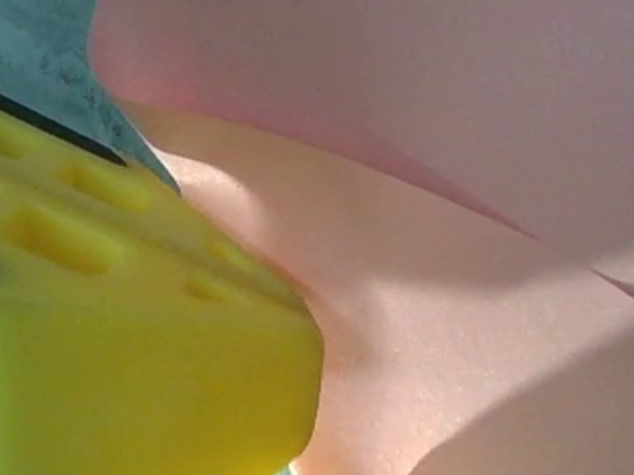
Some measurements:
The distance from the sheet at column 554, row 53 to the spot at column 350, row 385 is 2 in.
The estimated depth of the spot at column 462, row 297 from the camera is 3 in.
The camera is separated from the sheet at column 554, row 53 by 3 in.
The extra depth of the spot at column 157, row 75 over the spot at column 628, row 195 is 2 in.
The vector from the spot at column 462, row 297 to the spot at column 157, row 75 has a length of 2 in.
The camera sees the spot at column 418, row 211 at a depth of 3 in.
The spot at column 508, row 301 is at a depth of 3 in.
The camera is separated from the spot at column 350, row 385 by 4 in.
